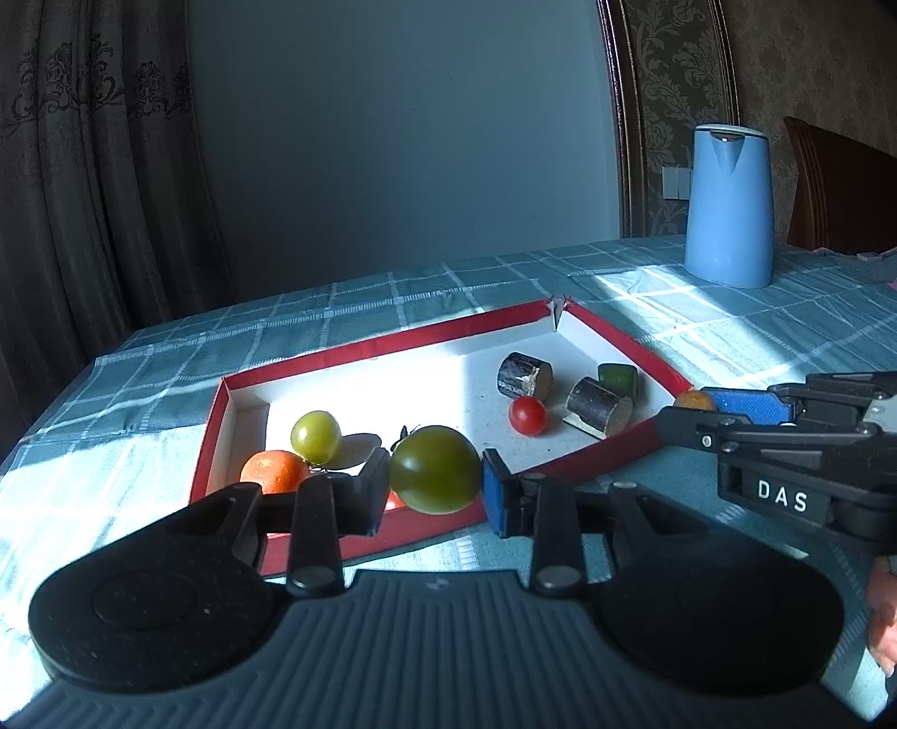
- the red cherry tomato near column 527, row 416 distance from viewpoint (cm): 26.6
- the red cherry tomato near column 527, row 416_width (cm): 2.6
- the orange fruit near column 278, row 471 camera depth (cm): 21.6
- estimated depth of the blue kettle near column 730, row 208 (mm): 449
